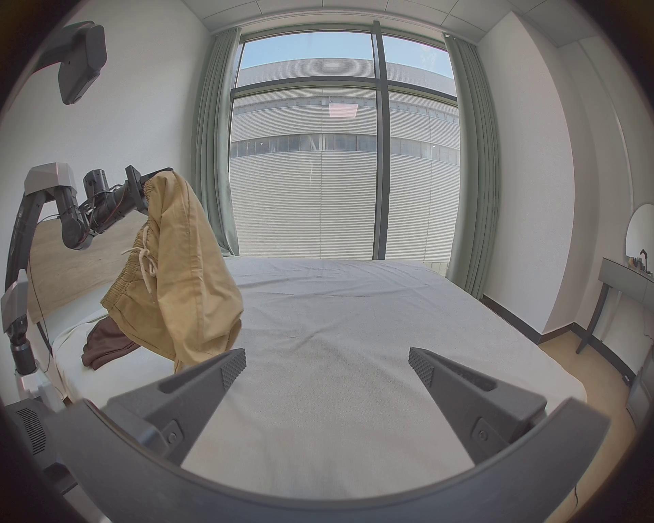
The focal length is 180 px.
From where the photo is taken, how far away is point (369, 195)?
1.506 m

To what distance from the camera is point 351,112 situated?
4.298 ft

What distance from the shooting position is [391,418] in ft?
0.890

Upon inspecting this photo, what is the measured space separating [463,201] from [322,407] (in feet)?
5.664

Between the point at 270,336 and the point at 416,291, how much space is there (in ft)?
2.394

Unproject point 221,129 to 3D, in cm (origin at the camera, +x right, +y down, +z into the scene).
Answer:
(-91.4, -114.1, 115.2)

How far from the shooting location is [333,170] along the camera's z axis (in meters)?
1.457

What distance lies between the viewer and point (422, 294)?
827 millimetres

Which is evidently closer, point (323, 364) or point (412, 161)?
point (323, 364)

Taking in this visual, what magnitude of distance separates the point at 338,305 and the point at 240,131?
178.4cm

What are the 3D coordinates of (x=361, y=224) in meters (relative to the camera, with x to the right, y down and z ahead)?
(0.308, -0.338, 1.568)

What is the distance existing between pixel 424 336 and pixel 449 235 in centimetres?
130.9

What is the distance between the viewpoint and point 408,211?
1413 mm

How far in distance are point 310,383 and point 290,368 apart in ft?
0.237

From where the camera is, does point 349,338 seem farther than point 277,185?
No

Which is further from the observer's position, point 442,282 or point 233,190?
point 233,190

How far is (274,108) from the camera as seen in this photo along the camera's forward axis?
4.261ft

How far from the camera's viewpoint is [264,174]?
1454mm

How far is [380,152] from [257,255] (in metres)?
1.455

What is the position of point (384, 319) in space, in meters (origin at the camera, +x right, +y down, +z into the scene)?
(0.212, 0.215, 0.628)

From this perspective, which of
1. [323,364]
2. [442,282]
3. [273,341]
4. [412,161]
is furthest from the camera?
[412,161]

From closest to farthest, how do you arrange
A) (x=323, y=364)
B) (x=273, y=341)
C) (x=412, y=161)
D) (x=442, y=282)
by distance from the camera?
(x=323, y=364)
(x=273, y=341)
(x=442, y=282)
(x=412, y=161)

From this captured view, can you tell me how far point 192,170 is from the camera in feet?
4.030
